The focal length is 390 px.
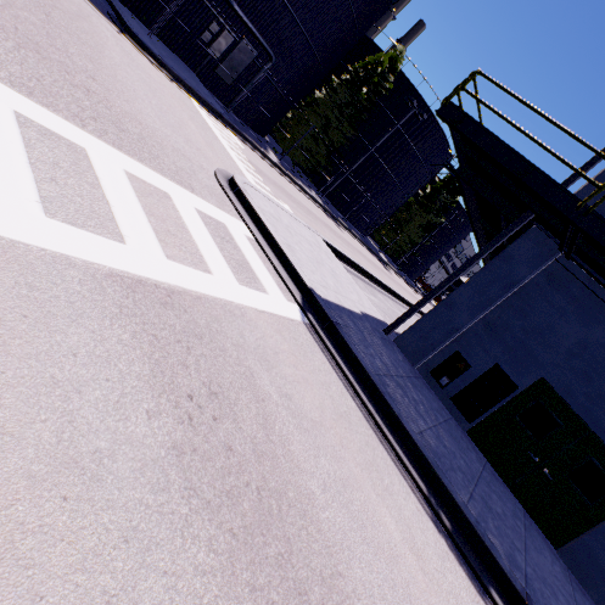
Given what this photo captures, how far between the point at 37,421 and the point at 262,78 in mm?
21770

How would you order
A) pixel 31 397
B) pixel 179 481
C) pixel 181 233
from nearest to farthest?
pixel 31 397 → pixel 179 481 → pixel 181 233

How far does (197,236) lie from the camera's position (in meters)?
6.07

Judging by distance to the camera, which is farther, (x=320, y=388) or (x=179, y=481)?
(x=320, y=388)

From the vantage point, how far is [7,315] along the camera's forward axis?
269 cm

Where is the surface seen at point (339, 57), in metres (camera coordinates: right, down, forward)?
(2.54, -16.87, 25.62)

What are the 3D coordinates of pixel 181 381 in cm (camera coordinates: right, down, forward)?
(-105, 68, 356)

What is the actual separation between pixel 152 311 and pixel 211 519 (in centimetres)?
197

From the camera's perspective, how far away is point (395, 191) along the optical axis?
38.2 metres

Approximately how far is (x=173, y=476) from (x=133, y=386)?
2.42ft

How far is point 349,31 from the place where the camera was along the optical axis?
76.0ft

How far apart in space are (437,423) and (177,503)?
711cm

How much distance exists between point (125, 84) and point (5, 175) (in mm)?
6794

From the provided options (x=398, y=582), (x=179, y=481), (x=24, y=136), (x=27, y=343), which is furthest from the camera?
(x=24, y=136)

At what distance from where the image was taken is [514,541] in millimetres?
6966

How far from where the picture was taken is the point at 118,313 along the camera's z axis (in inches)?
139

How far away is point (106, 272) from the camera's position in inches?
149

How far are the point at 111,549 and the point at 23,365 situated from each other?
120 cm

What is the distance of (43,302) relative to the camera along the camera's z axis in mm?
2982

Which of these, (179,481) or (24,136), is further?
(24,136)

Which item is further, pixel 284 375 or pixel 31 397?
pixel 284 375

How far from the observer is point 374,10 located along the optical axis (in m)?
23.1

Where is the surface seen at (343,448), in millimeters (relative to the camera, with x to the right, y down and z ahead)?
(538, 1828, 5032)
